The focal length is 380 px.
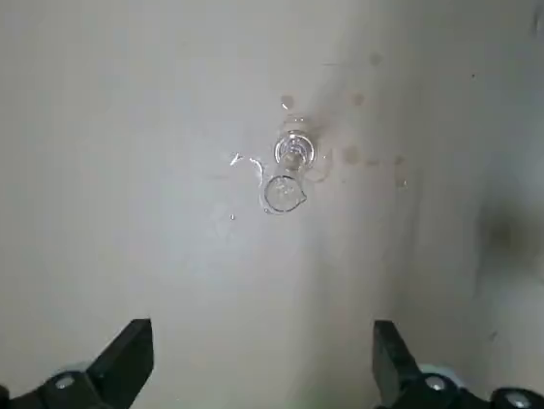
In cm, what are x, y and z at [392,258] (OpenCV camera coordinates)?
(18.1, 8.1, 55.7)

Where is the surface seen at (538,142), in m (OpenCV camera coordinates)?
(0.362, -0.084, 0.493)

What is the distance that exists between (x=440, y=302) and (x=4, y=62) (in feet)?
2.38

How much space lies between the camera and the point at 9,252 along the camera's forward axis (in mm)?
614

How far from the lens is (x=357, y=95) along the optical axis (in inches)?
19.67

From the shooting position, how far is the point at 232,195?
0.55 meters

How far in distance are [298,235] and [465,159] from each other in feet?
0.84

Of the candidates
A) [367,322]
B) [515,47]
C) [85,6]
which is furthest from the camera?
[367,322]

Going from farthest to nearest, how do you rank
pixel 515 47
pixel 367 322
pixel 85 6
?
pixel 367 322 → pixel 85 6 → pixel 515 47

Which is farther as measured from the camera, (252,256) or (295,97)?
(252,256)

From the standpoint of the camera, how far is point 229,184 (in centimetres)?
55.0

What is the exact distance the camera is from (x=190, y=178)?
1.814 feet

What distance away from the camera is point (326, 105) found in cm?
50.7

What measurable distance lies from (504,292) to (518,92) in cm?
29.2

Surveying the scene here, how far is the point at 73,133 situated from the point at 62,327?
33.1 centimetres

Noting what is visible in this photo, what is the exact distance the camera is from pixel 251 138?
1.734 ft

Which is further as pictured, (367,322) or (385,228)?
(367,322)

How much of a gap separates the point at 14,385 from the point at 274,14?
764mm

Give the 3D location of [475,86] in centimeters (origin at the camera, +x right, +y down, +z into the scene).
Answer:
(26.8, -15.5, 48.2)

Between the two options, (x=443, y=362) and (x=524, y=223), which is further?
(x=443, y=362)

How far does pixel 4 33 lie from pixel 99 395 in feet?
1.95

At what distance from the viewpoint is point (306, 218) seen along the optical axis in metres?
0.55

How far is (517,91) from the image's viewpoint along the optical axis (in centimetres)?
47.8
